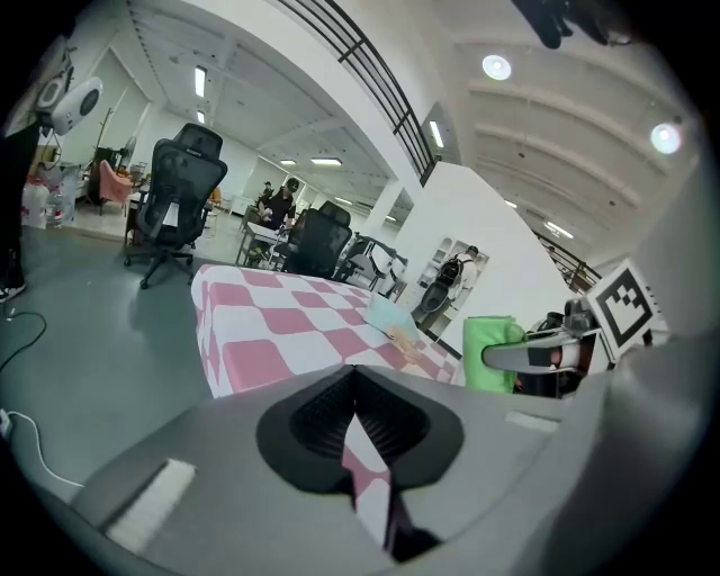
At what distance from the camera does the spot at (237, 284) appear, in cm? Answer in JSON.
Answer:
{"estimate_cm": 27.3}
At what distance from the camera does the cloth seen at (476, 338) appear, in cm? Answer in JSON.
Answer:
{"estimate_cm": 17.6}
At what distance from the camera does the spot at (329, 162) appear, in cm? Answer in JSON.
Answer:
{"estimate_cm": 329.3}
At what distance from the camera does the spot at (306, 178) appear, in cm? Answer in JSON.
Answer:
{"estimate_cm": 498.7}
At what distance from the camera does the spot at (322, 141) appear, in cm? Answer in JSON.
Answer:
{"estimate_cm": 297.1}
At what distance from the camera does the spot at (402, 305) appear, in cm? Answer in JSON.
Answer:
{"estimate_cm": 297.6}
